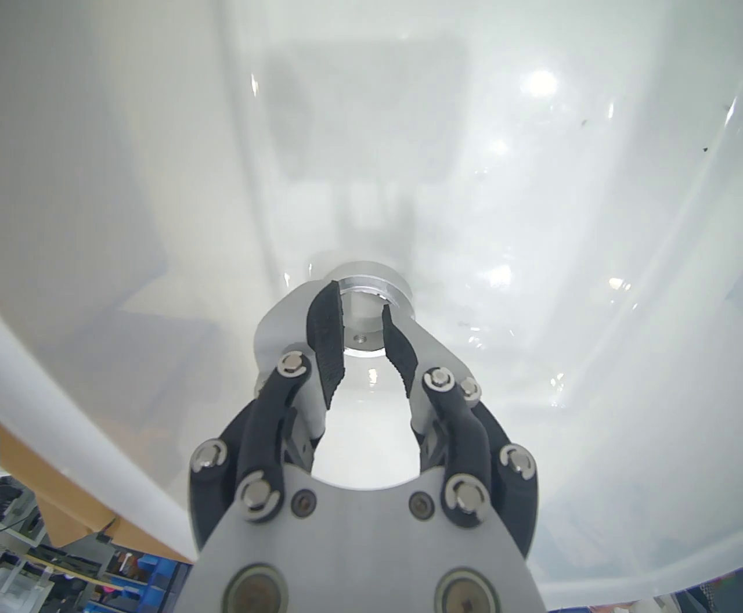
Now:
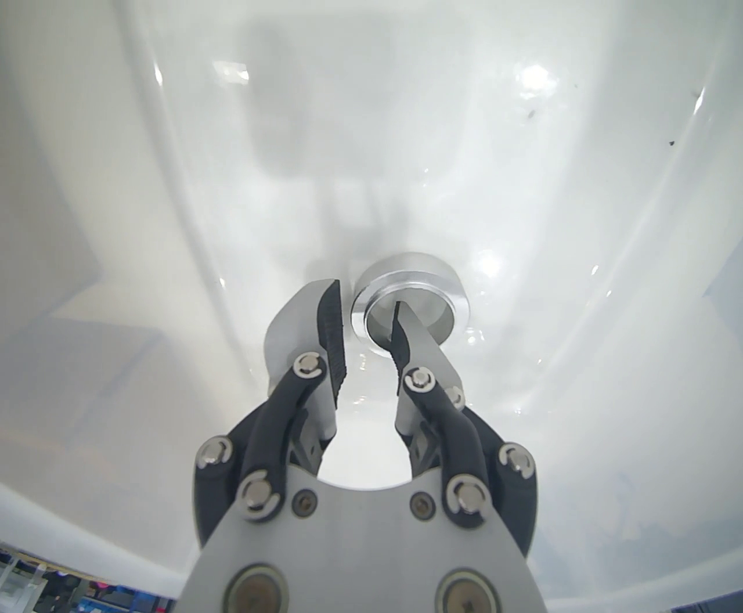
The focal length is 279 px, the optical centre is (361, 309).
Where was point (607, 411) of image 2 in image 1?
[636, 406]
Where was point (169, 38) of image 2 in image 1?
[266, 50]
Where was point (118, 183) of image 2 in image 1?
[198, 181]
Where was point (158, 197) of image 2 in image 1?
[236, 195]
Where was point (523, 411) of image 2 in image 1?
[556, 406]
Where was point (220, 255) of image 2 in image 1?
[287, 250]
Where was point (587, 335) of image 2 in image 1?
[622, 330]
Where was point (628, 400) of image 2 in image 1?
[656, 395]
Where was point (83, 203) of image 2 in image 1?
[160, 199]
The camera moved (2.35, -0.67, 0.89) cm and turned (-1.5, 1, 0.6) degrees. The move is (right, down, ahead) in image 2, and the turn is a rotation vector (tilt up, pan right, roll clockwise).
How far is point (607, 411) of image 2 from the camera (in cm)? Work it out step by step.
In image 1: (636, 406)
Lens distortion: too large to triangulate
Depth ≈ 16.7 cm
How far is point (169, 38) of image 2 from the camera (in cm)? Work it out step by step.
In image 1: (266, 50)
Lens distortion: too large to triangulate
Depth ≈ 7.3 cm
